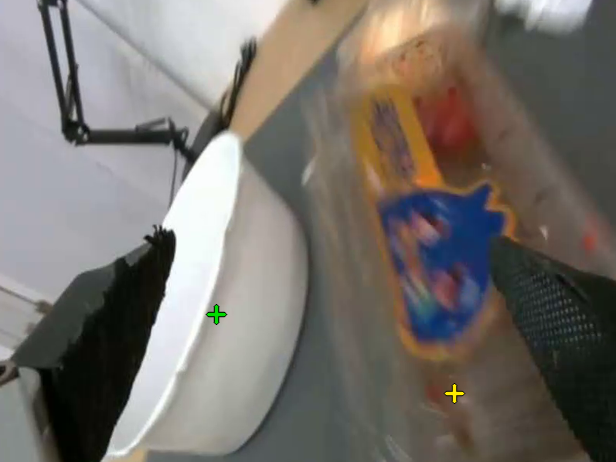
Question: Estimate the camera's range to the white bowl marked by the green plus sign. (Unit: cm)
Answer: 23.8 cm

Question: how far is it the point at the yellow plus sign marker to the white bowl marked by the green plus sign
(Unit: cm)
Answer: 14.3 cm

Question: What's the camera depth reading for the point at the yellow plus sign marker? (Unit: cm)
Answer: 17.3 cm

